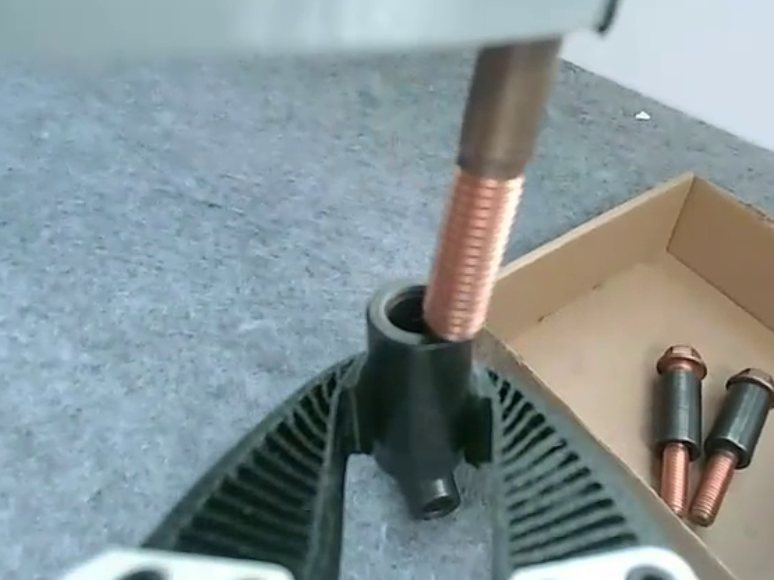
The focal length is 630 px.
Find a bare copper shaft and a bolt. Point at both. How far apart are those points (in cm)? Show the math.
Bare copper shaft: at (710, 494), depth ≈ 23.6 cm
Bolt: at (732, 442), depth ≈ 24.6 cm
Difference across the image ≈ 2.1 cm
Depth difference = 24.6 - 23.6 = 1.0 cm
Distance = √(difference across the image² + depth difference²) = √(2.1² + 1.0²) = 2.3 cm
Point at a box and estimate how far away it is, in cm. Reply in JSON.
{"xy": [685, 264], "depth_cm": 34.0}
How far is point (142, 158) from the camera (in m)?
0.353
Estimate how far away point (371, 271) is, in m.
0.312
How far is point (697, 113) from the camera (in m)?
0.461
